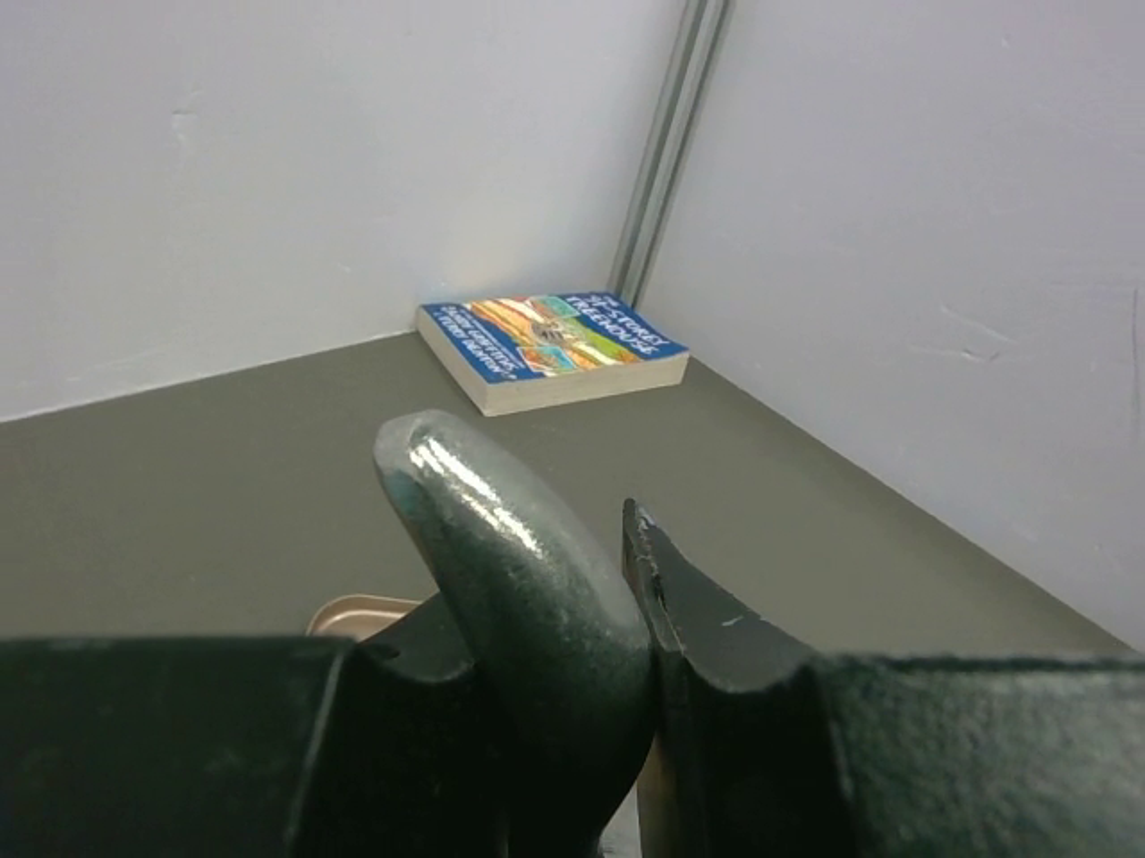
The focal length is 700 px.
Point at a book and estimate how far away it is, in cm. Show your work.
Pixel: (542, 349)
Opposite edges: (442, 361), (675, 341)
Size in the image = √((675 - 442)² + (361 - 341)²) = 234 px
Real size ≈ 20.8 cm
Depth = focal length × real size / size in the image = 700 × 20.8 / 234 = 62.2 cm
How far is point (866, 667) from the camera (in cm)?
3.5
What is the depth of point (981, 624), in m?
0.465
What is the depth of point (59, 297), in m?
0.395
